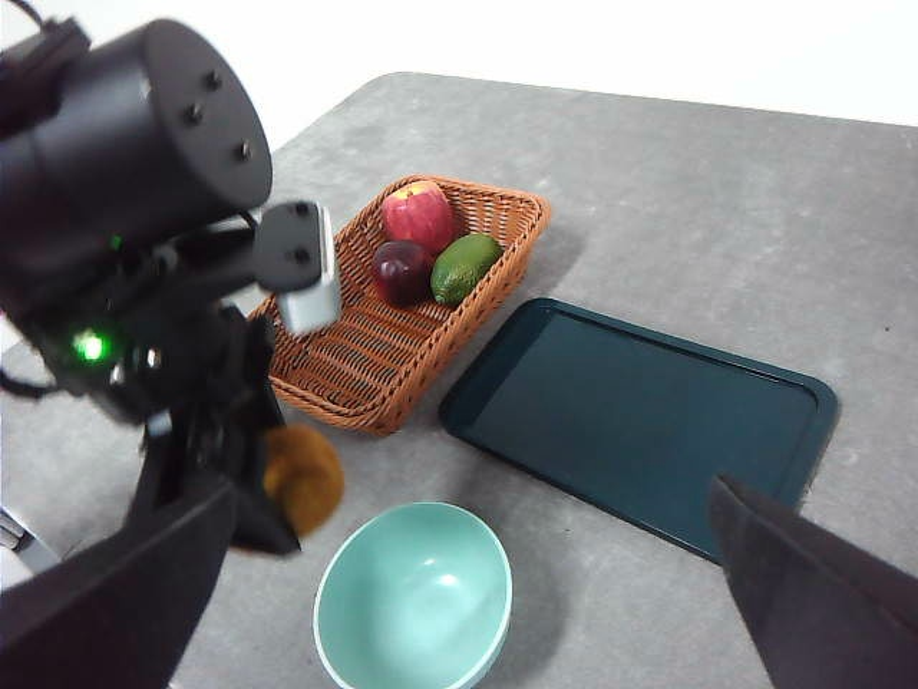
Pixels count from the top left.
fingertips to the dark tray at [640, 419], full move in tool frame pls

12.8 cm right, 15.9 cm down, 32.9 cm forward

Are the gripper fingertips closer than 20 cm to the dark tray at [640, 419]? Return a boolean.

false

